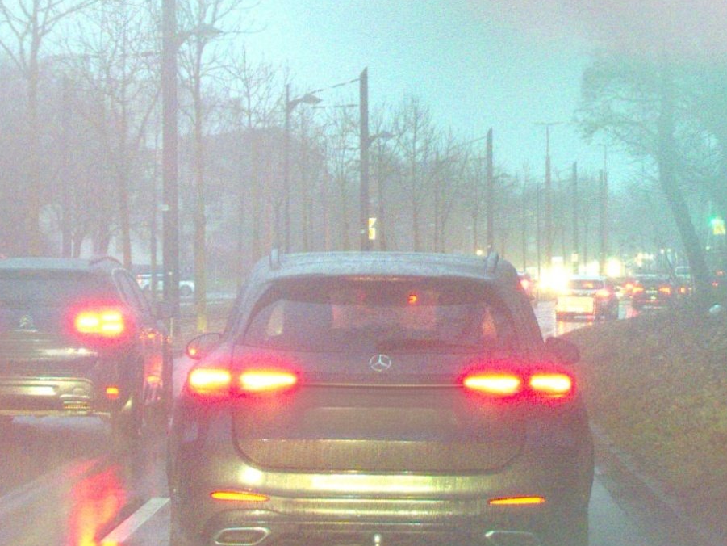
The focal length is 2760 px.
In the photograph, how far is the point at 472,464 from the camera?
1121 centimetres

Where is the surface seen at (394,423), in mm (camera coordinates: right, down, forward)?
(129, 607, 11217)

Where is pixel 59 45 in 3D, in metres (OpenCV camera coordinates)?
(-4.49, -3.33, 40.96)

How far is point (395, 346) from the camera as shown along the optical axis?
11.2 m

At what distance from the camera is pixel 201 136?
11.2 m

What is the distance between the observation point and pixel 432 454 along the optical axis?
36.9ft

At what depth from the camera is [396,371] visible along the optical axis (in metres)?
11.3

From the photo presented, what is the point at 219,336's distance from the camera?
1126 cm

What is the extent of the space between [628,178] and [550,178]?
0.32 metres

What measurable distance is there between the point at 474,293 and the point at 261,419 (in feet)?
3.28

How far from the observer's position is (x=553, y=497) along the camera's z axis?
11.2m

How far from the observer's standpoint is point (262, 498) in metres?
11.2

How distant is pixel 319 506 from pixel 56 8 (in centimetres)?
3039

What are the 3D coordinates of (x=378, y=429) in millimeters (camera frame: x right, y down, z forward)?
(62, 629, 11231)

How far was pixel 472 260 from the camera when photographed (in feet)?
36.8

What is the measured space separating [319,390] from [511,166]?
1.19 metres

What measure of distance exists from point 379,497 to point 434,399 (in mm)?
456

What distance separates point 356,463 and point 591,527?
38.8 inches
